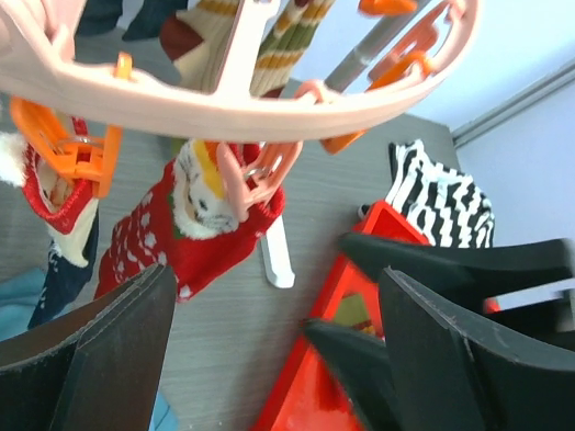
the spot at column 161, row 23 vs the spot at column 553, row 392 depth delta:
37.8 centimeters
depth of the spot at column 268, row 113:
12.1 centimeters
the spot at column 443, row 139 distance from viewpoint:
94.6 centimeters
